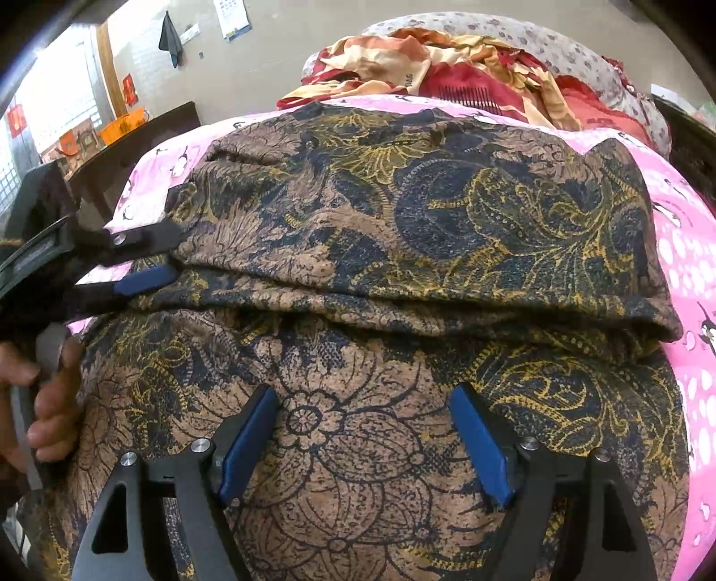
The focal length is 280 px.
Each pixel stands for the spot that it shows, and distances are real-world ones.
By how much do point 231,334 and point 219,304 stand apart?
0.85 inches

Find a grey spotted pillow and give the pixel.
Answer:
(559, 40)

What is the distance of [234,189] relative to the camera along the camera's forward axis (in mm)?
199

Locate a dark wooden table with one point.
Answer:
(134, 133)

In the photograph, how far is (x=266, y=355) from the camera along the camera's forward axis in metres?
0.12

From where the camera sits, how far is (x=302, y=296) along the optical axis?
4.83 inches

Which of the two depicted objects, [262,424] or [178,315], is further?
[178,315]

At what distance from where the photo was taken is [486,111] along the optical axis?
45.3 centimetres

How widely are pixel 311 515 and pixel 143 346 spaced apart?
0.482 ft

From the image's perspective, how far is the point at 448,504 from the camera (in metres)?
0.07

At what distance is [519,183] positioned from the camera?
0.436 ft

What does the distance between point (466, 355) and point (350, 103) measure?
354 mm

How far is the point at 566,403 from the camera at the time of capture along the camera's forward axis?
0.08 meters

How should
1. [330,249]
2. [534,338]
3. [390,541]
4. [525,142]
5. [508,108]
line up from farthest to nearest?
[508,108]
[525,142]
[330,249]
[534,338]
[390,541]

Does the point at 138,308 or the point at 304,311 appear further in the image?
the point at 138,308

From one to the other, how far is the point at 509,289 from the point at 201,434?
0.477 ft

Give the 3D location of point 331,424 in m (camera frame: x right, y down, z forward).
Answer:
(-0.010, 0.041, 0.098)

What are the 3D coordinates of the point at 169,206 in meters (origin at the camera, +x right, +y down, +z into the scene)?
(-0.203, -0.117, 0.227)

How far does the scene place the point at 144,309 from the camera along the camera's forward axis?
161 mm

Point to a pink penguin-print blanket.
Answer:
(684,250)
